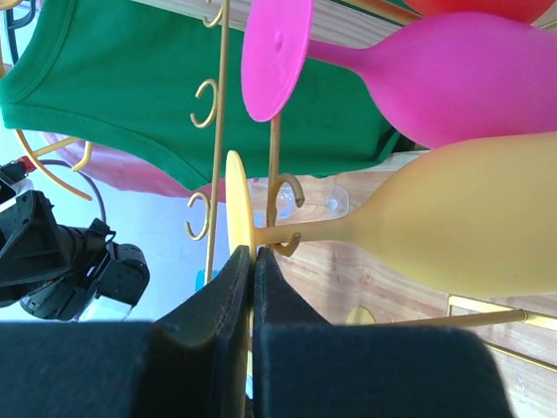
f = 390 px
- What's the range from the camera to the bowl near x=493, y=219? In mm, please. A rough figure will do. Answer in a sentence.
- From the viewpoint of this photo, the bowl near x=493, y=219 is 136 mm away.
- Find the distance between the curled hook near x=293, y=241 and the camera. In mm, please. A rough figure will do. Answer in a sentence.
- The camera is separated from the curled hook near x=293, y=241 by 146 mm.
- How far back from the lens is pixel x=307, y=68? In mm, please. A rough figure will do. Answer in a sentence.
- Pixel x=307, y=68 lies at roughly 421 mm from the camera.
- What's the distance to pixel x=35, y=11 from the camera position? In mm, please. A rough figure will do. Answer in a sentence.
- In camera coordinates, pixel x=35, y=11 has a depth of 366 mm.
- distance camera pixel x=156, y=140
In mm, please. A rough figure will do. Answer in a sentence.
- Pixel x=156, y=140 has a depth from the camera of 396 mm.
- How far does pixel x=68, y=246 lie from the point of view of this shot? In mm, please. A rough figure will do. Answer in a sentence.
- From where the picture was taken, pixel x=68, y=246 is about 441 mm away.
